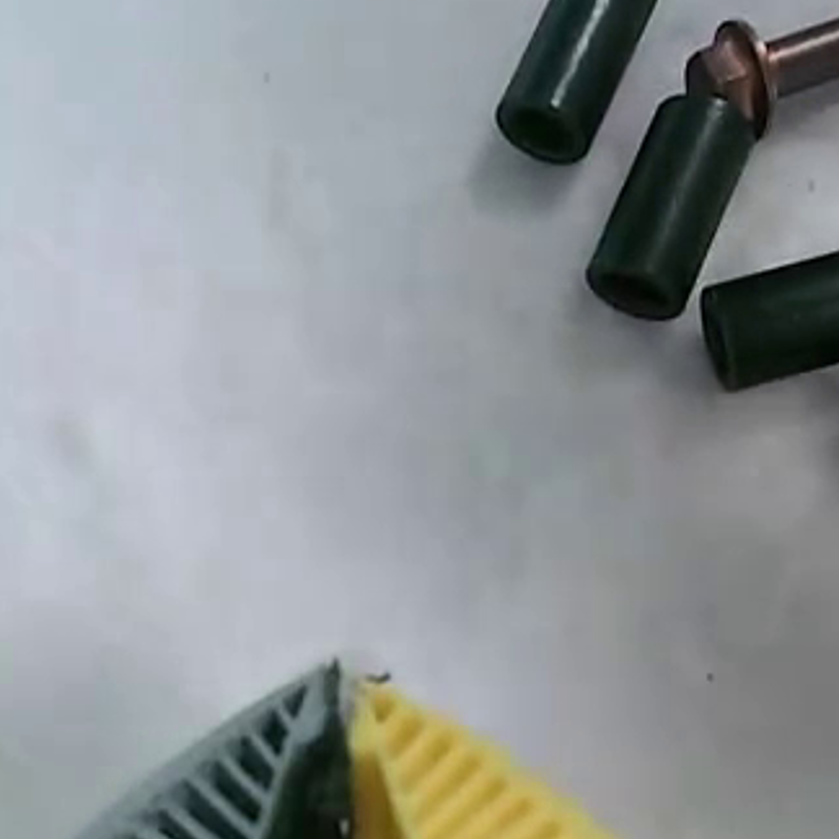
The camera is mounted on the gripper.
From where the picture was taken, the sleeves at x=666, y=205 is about 17.9 centimeters away.
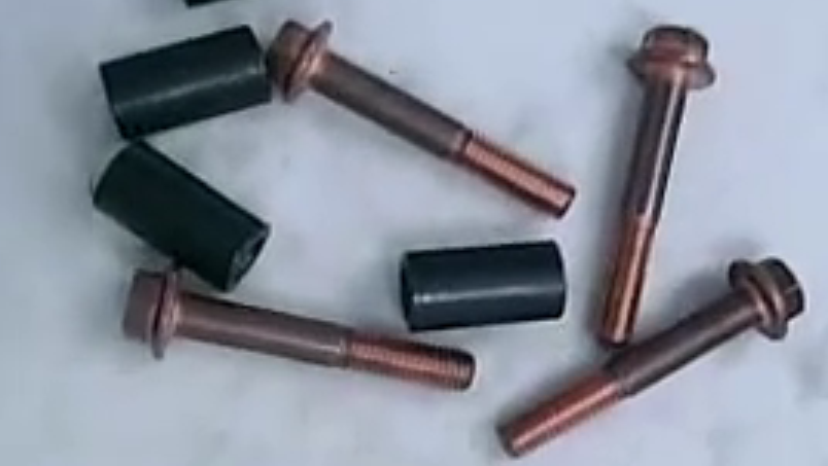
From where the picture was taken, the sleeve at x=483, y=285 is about 30.0 centimeters away.
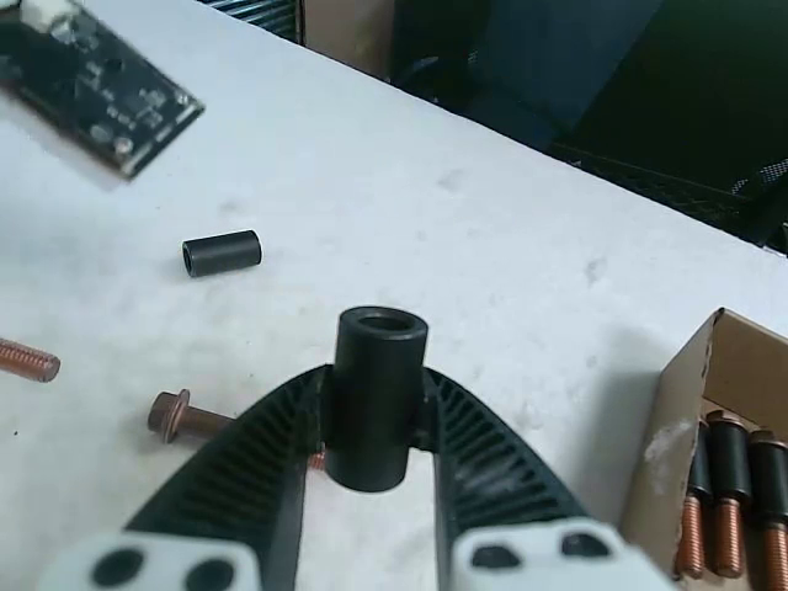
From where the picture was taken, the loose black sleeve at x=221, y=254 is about 26.1 centimeters away.
